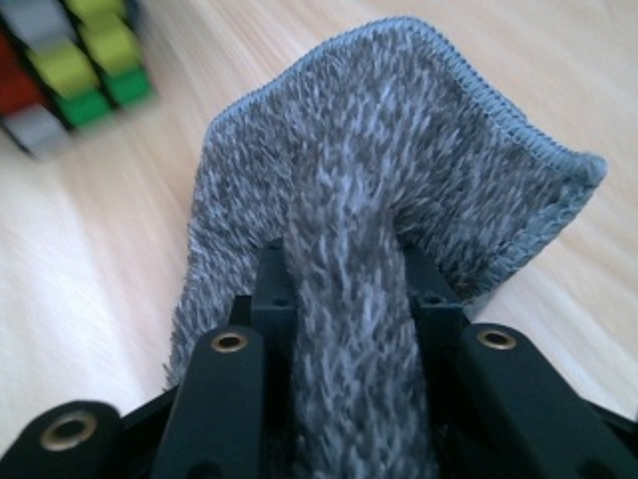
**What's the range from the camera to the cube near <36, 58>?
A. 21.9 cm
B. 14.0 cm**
B

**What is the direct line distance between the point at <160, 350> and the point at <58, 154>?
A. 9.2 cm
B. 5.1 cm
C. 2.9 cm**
A

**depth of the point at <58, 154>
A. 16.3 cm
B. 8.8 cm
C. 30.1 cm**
A

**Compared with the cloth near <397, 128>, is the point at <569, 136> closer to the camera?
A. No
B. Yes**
A

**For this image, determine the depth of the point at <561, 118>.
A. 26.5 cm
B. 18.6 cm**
B

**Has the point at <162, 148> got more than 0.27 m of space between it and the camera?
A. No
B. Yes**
A

